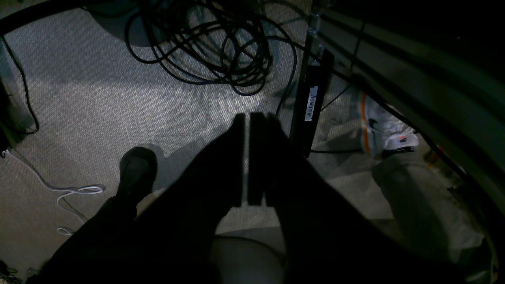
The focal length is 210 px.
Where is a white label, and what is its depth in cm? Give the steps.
Location: (313, 94)
Edges: (308, 121), (314, 86)
Size in the image = √((314 − 308)² + (121 − 86)²) = 36 px
Actual size ≈ 10.3 cm
Depth = focal length × actual size / size in the image = 210 × 10.3 / 36 = 60.1 cm
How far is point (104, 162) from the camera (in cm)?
84.0
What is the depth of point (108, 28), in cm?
55.9
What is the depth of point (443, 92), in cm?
17.4
